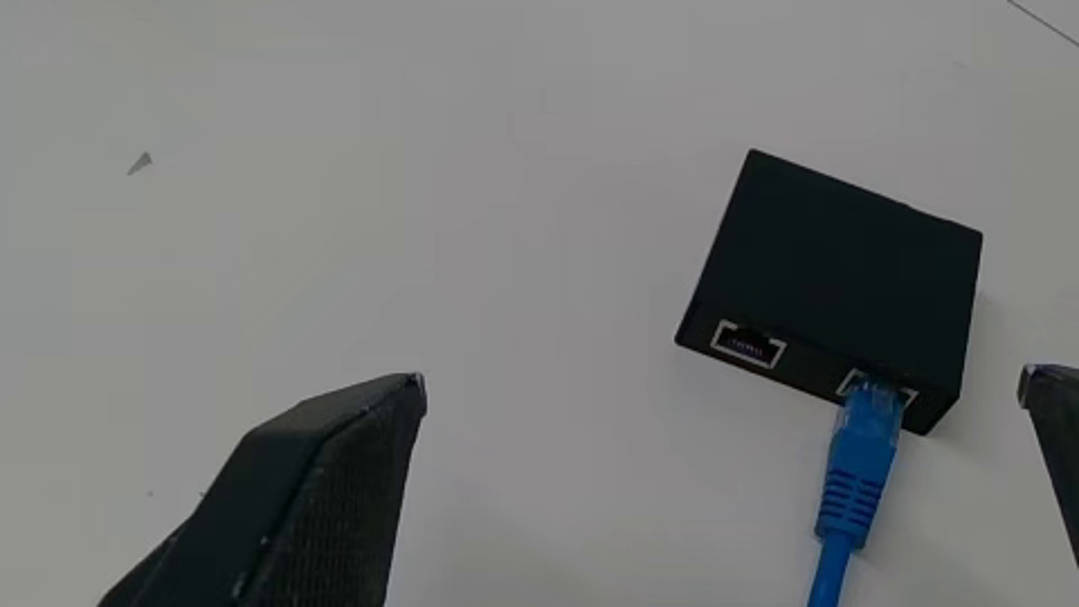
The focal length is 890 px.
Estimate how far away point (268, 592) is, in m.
0.06
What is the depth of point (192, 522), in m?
0.07
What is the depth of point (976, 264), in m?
0.19
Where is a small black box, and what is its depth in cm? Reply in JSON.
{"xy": [830, 284], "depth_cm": 17.9}
